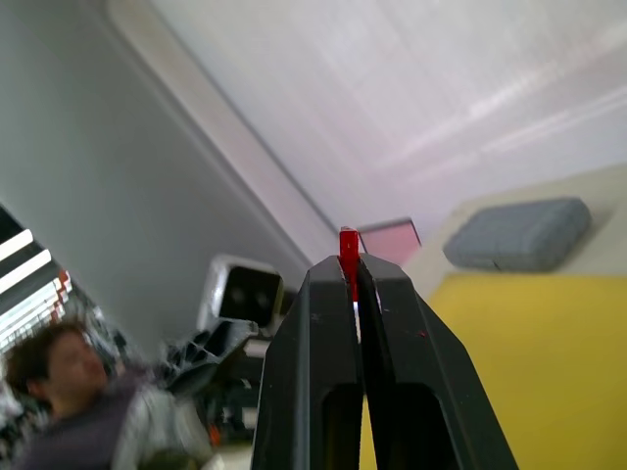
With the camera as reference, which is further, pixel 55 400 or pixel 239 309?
pixel 55 400

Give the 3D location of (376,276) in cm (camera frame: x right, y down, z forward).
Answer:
(1.2, 0.8, 7.8)

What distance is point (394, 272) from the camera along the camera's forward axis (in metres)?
0.081

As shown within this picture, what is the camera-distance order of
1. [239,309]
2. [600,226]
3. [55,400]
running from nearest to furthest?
[239,309], [600,226], [55,400]

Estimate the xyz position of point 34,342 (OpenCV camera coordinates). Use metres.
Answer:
(-0.679, 0.253, 0.939)

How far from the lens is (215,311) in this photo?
0.756 feet

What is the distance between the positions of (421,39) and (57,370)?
3.764ft

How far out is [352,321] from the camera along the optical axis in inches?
2.63

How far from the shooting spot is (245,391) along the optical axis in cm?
20.3

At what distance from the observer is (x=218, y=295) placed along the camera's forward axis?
23.8 cm

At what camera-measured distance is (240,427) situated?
19.6 cm

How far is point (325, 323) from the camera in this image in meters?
0.065

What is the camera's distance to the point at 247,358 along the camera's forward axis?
0.681 feet

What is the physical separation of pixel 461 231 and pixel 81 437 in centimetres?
94.9

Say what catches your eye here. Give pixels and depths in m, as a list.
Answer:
- small red fuse (349, 248): 0.093 m

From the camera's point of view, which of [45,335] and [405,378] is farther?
[45,335]

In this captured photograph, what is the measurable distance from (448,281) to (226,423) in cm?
53.4

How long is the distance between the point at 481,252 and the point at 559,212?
12.3 cm
